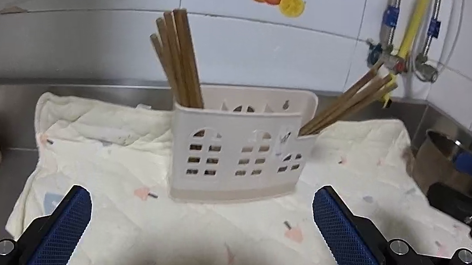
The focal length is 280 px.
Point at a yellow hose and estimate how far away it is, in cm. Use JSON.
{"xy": [414, 23], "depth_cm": 41.3}
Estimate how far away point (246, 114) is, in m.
0.298
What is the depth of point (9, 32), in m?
0.340
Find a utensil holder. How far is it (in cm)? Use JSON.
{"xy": [240, 147], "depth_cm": 32.1}
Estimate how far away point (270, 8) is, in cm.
39.8
